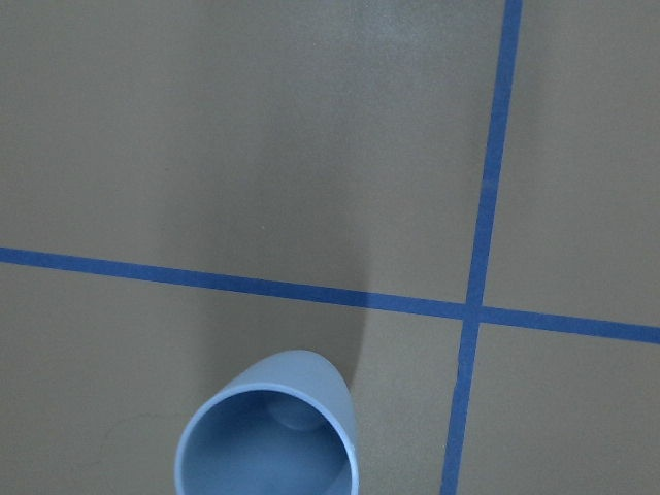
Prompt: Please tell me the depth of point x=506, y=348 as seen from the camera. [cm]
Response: 24.5 cm

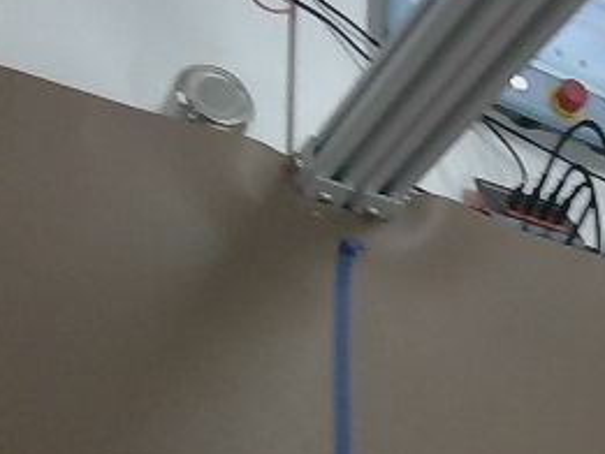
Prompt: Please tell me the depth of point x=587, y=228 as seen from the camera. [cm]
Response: 92.9 cm

